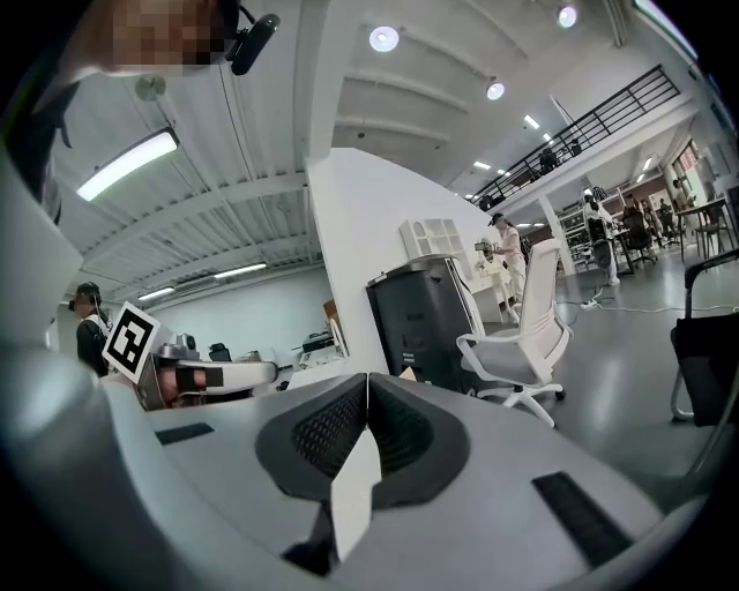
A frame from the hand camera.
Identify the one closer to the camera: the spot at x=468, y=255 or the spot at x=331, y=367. The spot at x=331, y=367.
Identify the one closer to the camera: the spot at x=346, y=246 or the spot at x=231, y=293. The spot at x=346, y=246.
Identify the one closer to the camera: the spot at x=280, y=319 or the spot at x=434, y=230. The spot at x=434, y=230.
